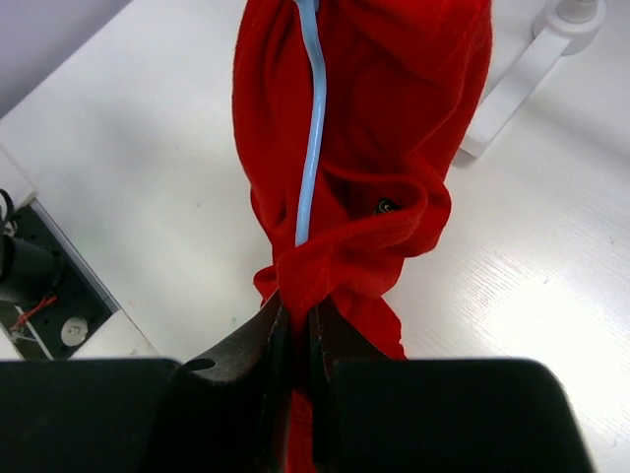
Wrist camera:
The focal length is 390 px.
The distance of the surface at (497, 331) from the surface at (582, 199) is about 14.4 centimeters.
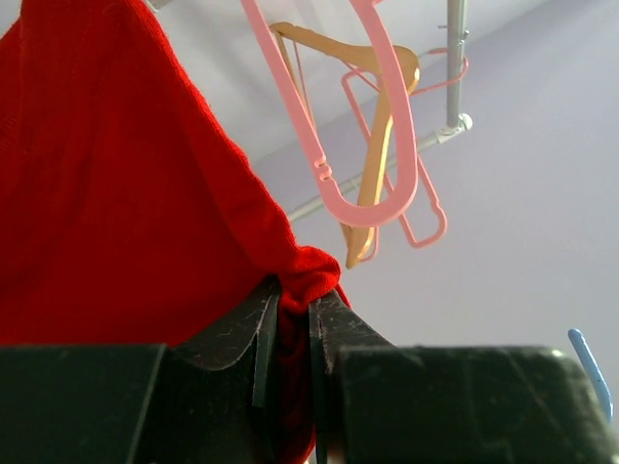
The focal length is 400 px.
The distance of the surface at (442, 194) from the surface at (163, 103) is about 74.1 centimeters.
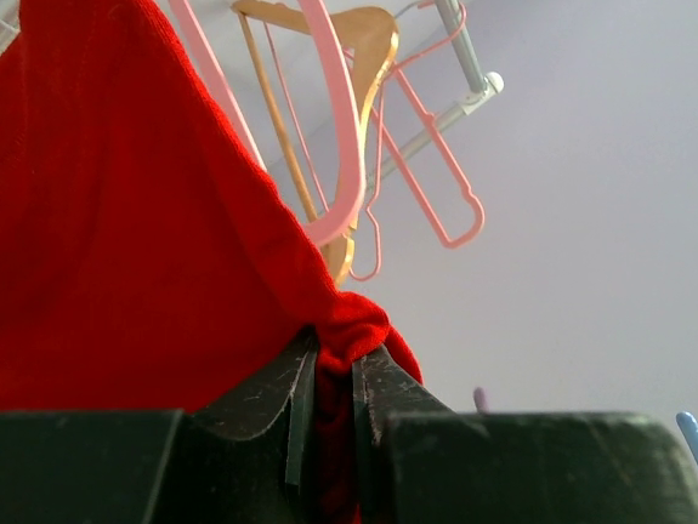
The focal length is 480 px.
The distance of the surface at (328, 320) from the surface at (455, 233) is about 71.0 centimeters.
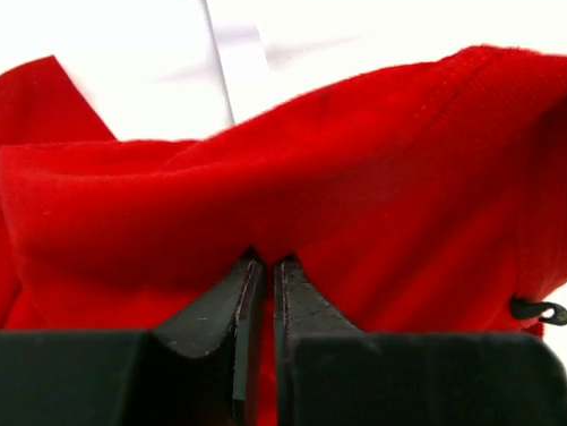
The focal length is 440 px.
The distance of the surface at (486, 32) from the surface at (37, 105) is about 31.0 centimeters.
